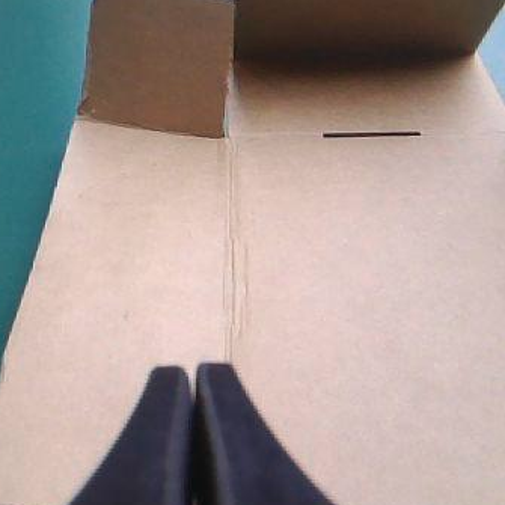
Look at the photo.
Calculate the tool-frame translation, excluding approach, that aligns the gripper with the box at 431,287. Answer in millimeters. Right 122 mm, then down 89 mm
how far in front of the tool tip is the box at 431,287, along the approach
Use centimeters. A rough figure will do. ~23 cm
